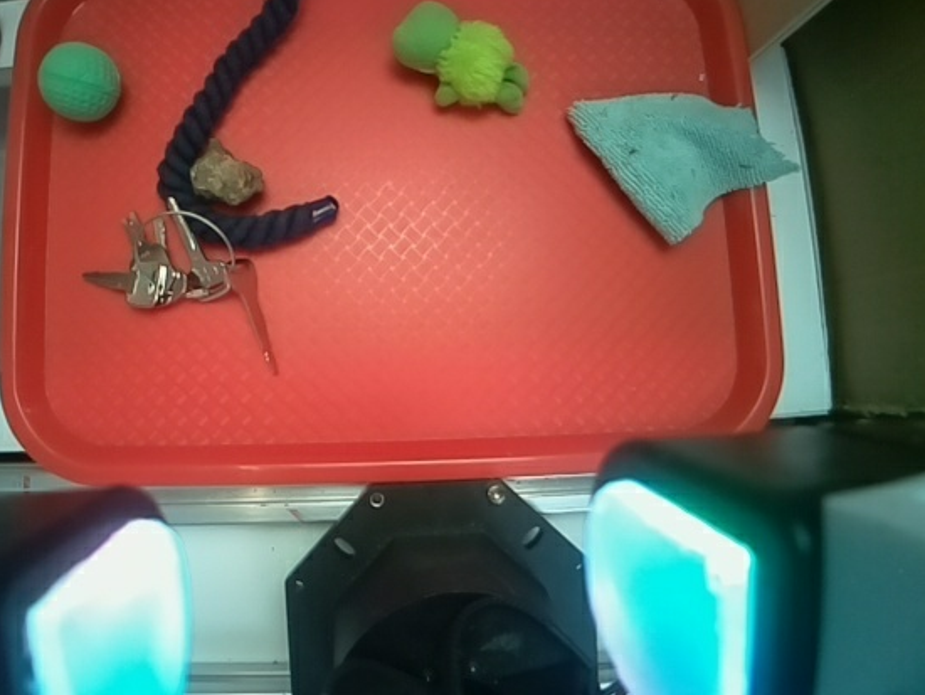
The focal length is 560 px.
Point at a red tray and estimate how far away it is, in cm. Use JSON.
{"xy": [438, 386], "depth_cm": 29.9}
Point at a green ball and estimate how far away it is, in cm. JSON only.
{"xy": [79, 83], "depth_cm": 28.1}
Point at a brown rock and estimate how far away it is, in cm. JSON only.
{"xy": [224, 174], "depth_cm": 27.6}
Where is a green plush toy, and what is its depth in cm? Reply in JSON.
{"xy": [465, 63], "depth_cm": 28.1}
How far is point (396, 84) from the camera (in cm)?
31.1
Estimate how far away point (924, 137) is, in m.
0.236
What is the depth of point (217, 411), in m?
0.294
